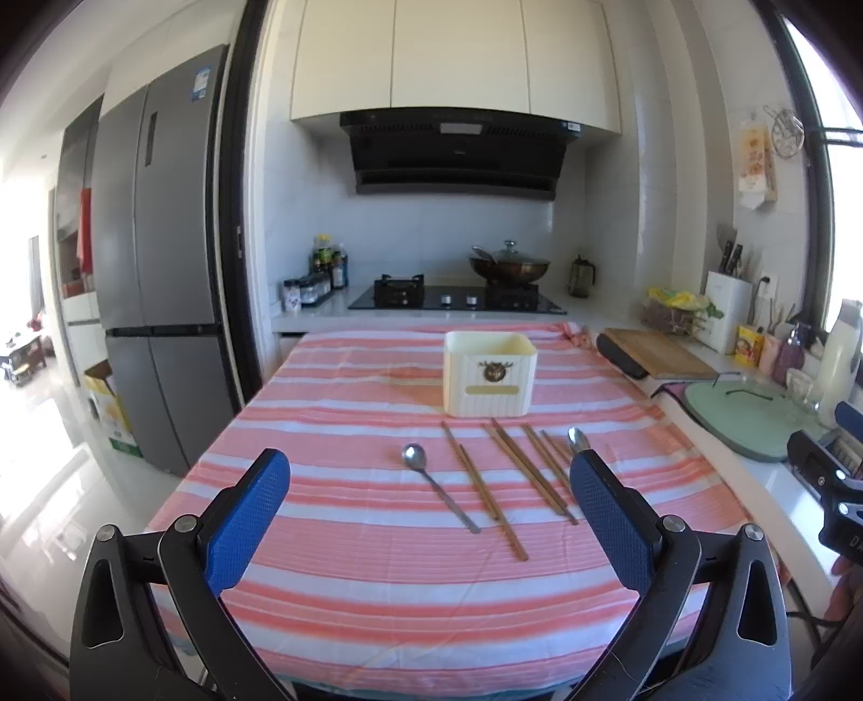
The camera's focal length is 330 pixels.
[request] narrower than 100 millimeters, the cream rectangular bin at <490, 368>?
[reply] no
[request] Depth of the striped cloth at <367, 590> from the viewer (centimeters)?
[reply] 27.7 centimeters
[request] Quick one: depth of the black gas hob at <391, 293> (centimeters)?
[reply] 122.6 centimeters
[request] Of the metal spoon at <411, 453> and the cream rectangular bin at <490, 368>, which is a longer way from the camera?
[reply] the cream rectangular bin
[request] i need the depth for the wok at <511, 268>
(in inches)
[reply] 44.5 inches
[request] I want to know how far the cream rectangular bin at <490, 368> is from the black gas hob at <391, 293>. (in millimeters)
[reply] 752 millimeters
